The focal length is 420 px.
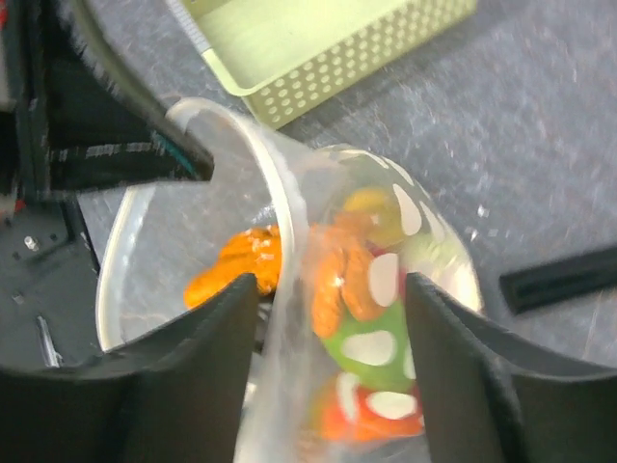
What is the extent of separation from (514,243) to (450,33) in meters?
0.239

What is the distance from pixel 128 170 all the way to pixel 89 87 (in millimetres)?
46

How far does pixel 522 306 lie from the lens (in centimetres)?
32.6

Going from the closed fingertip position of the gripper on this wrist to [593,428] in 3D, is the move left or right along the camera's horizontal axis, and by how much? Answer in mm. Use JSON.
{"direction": "right", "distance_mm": 24}

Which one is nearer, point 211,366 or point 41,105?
point 211,366

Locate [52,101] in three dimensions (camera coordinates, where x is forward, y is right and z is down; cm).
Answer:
(17.3, -10.2, -5.2)

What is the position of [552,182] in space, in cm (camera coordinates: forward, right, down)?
(37.6, 23.0, -4.6)

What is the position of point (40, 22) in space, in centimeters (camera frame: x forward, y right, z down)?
(15.0, -9.3, -7.3)

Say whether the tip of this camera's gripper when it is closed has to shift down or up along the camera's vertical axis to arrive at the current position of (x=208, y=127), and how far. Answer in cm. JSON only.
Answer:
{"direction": "up", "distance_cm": 7.4}

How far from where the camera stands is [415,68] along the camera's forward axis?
0.434m

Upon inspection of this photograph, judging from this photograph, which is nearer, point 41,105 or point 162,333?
point 162,333

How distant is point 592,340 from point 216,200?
0.364m

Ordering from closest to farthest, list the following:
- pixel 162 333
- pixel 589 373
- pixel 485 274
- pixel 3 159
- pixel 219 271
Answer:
pixel 589 373 → pixel 162 333 → pixel 3 159 → pixel 219 271 → pixel 485 274

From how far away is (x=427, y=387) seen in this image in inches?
4.36

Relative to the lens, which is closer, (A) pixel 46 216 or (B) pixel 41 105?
(B) pixel 41 105

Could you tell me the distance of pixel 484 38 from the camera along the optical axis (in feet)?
1.418

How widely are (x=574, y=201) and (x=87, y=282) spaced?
1.540 ft

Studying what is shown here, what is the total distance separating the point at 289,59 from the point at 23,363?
0.399 m

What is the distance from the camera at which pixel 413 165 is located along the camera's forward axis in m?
0.403

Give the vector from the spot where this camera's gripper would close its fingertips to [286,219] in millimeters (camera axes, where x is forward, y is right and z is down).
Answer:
(16, -17, -22)

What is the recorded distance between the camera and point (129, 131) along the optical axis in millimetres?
198

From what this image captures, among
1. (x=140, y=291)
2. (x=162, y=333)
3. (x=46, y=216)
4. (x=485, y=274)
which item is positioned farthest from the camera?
(x=46, y=216)

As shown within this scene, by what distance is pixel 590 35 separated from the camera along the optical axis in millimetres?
414

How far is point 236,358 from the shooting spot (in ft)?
0.379

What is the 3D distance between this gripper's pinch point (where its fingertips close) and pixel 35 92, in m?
0.131

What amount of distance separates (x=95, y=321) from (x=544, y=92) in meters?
0.492

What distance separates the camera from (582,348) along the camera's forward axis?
0.332 meters
